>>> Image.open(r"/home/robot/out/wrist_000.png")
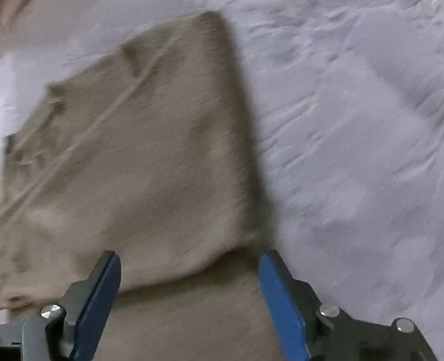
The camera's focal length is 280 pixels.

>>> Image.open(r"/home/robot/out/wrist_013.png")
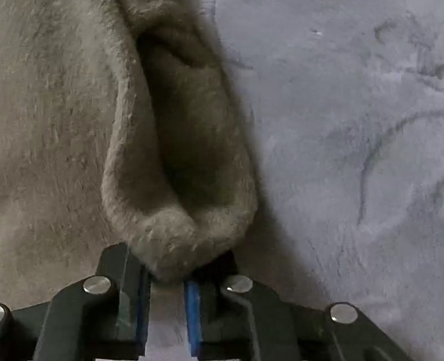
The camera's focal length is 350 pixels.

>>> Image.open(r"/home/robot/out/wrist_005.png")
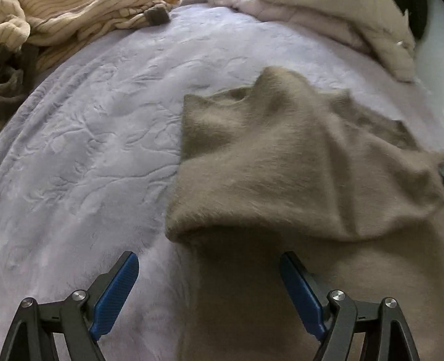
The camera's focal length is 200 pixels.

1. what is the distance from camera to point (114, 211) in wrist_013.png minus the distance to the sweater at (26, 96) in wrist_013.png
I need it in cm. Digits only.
-4.5
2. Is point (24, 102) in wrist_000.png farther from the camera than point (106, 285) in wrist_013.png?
Yes
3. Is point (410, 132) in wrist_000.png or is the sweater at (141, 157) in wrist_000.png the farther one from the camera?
sweater at (141, 157) in wrist_000.png
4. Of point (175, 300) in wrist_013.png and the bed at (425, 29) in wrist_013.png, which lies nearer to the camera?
bed at (425, 29) in wrist_013.png
